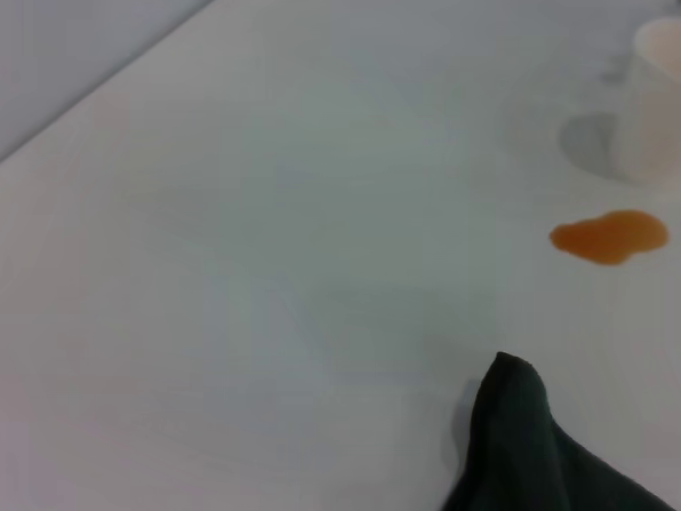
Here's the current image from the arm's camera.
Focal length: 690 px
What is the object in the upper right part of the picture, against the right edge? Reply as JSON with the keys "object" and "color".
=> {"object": "cup", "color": "white"}
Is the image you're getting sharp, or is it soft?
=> It's rather soft and hazy, with little fine detail.
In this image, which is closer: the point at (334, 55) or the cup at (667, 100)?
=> the cup at (667, 100)
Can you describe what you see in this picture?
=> I see a pale, mostly bare surface with a white cup at the upper right, an orange patch that looks like a spill near it, and a dark object poking in at the bottom right.
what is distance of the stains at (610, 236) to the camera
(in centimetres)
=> ~40.2 cm
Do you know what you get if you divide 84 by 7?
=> 84 divided by 7 is 12.
